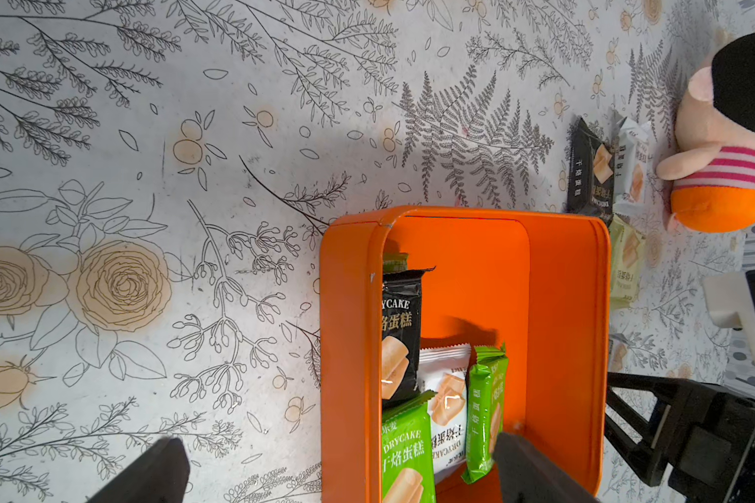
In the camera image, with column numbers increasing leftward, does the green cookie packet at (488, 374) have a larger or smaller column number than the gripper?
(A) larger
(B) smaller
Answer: B
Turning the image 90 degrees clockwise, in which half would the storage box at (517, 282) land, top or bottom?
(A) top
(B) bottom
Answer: B
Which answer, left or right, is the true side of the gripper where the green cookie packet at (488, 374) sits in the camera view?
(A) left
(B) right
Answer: B
